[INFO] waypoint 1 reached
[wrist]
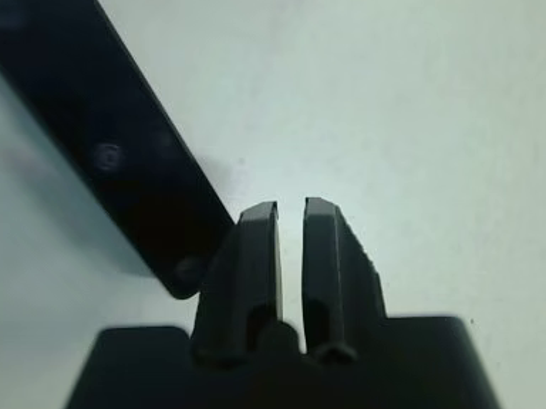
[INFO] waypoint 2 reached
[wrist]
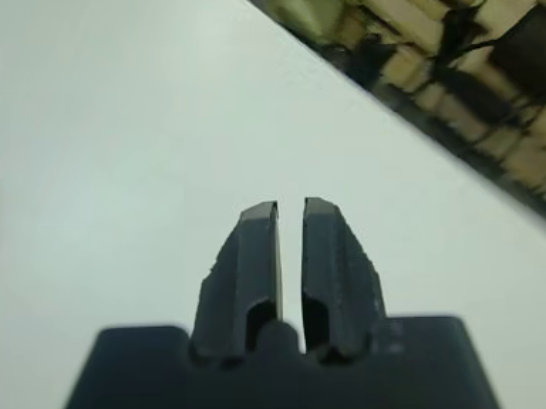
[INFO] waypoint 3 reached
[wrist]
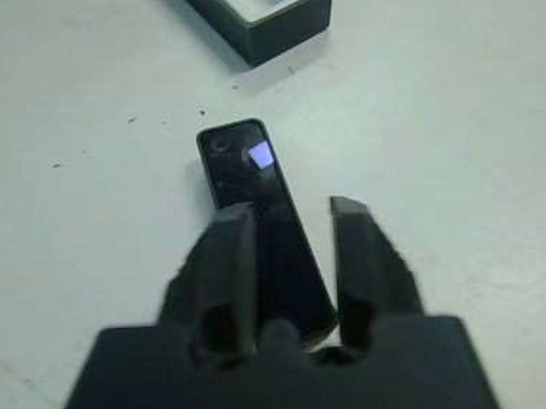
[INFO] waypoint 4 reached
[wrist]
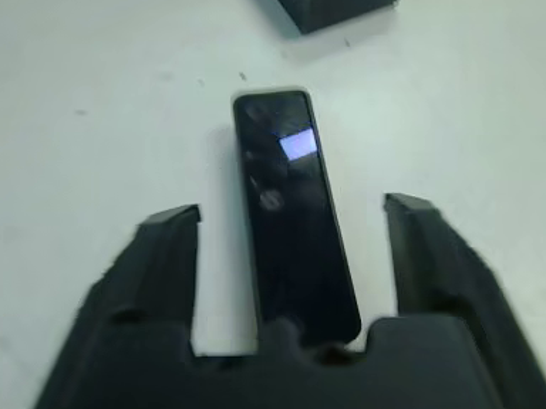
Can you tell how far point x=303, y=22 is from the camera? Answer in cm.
18.0 centimeters
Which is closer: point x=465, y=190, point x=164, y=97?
point x=465, y=190
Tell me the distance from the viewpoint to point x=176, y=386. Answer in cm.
5.5 centimeters
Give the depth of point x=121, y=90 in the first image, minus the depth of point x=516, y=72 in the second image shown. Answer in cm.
-200.1 centimeters
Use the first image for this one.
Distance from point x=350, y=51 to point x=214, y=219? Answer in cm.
7.9 centimeters
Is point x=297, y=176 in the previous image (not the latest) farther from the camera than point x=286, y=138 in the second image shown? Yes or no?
no
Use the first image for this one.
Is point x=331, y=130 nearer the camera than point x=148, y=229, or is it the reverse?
point x=148, y=229
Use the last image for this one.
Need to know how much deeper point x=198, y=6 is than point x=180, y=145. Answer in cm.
3.4 centimeters
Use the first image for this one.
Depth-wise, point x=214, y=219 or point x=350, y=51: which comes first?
point x=214, y=219
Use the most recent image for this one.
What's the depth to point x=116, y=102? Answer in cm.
16.8 centimeters
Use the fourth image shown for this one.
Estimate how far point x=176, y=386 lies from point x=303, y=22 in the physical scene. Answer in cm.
16.2 centimeters
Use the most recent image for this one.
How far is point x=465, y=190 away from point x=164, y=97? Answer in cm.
11.8 centimeters
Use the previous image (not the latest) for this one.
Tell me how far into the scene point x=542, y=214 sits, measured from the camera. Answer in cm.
16.1 centimeters
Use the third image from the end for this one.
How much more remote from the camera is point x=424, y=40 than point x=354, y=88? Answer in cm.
184.9 centimeters
